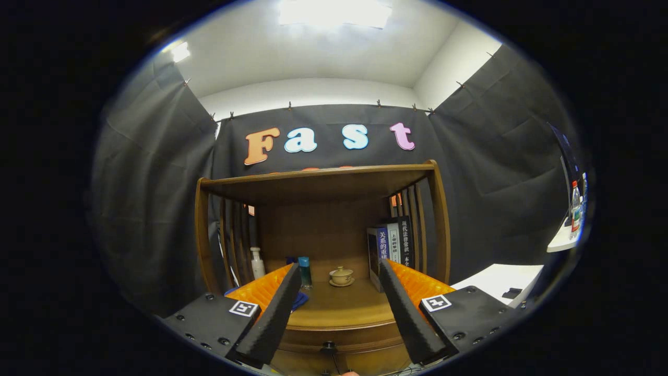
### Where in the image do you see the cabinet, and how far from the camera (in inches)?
x=318, y=245, 26.7 inches

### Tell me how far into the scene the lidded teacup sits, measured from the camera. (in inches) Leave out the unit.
21.8

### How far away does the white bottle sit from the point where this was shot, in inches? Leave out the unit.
21.2

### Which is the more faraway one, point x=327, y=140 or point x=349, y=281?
point x=327, y=140

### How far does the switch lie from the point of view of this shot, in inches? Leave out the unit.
not in frame

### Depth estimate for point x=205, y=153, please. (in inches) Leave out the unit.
41.6

